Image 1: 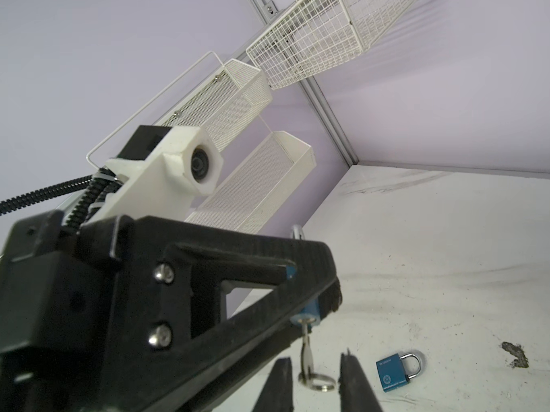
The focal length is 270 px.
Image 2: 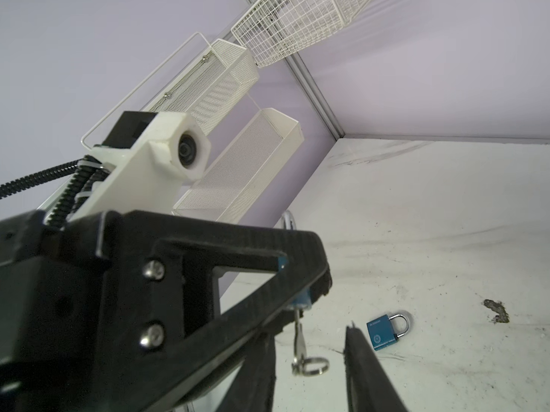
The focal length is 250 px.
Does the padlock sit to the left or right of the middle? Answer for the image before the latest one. right
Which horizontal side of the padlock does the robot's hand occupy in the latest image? left
